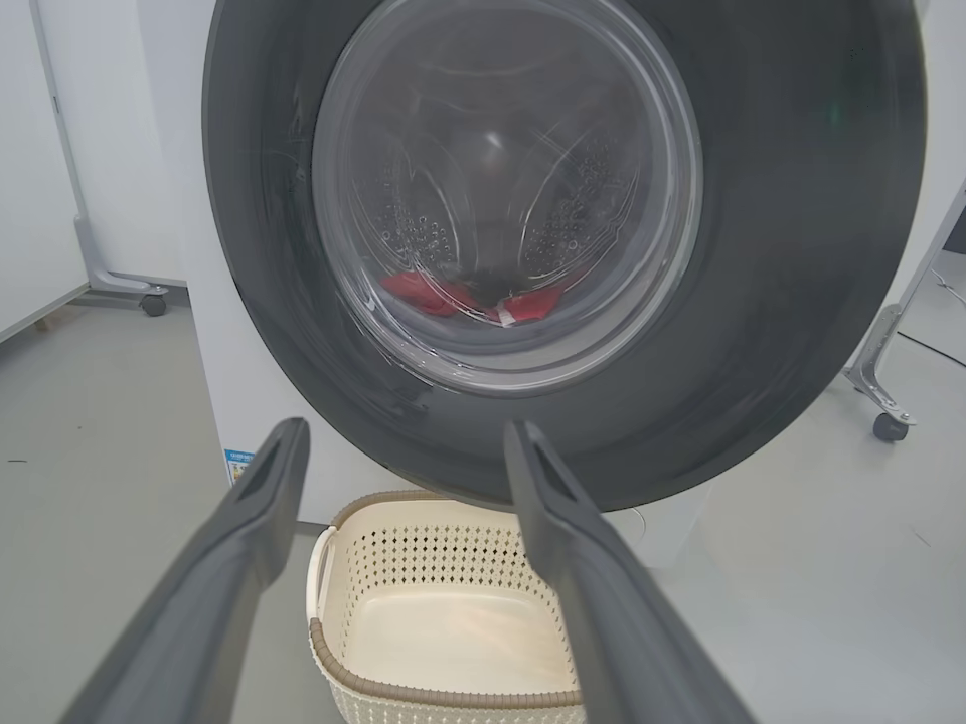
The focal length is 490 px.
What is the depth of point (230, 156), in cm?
41.0
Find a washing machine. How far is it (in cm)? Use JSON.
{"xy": [547, 207], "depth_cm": 46.6}
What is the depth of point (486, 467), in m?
0.430
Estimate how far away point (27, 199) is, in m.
0.984
